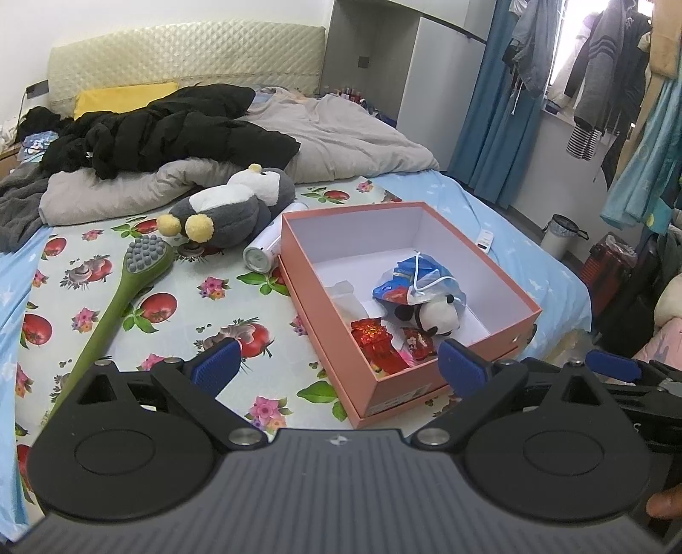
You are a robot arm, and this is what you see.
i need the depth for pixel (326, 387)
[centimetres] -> The camera is separated from pixel (326, 387) by 41.5 cm.
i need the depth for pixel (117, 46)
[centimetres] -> The camera is separated from pixel (117, 46) by 115.0 cm.
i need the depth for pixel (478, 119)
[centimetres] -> The camera is separated from pixel (478, 119) by 221.9 cm.
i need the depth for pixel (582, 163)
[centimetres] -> The camera is separated from pixel (582, 163) by 167.1 cm.
